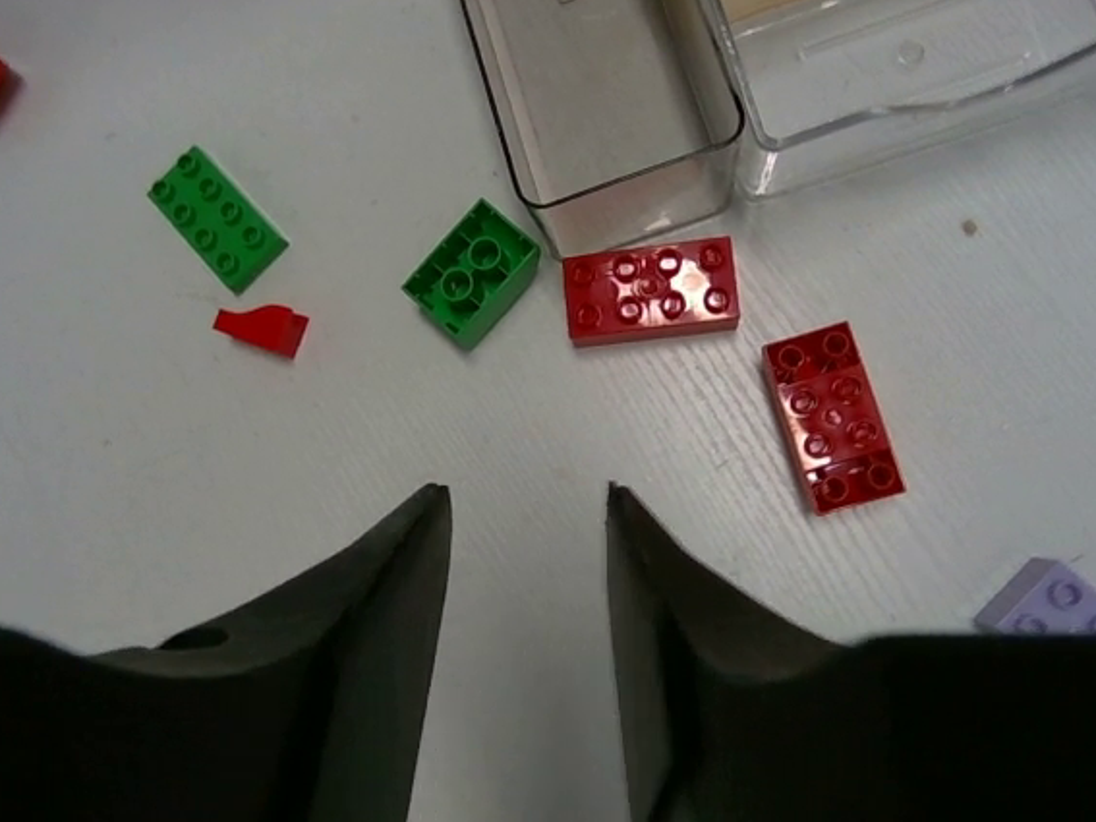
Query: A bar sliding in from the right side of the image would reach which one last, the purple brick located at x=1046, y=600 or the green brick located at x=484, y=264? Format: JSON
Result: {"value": "the green brick"}
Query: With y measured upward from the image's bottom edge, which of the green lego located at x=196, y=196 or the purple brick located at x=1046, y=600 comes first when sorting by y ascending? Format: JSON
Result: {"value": "the purple brick"}
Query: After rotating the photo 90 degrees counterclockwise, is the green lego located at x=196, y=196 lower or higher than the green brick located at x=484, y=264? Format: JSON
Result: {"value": "lower"}
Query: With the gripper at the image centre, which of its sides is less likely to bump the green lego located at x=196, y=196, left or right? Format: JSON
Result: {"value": "right"}
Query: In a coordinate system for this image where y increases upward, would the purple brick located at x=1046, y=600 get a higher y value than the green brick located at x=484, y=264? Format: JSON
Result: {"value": "no"}
